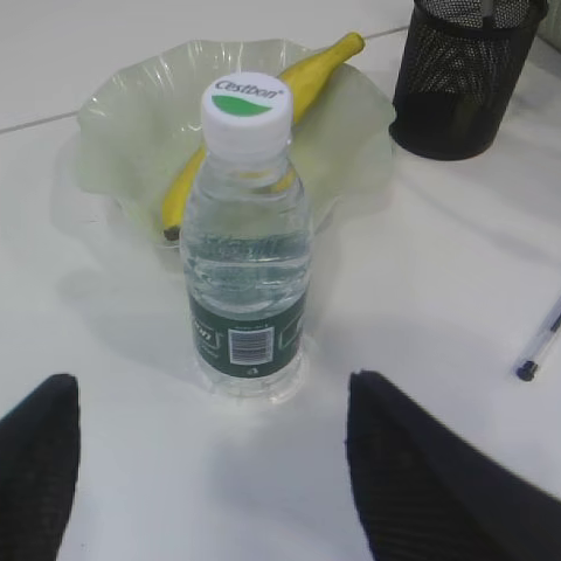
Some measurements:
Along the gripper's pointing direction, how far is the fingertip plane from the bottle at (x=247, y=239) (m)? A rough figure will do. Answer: approximately 0.12 m
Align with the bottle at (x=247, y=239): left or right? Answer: right
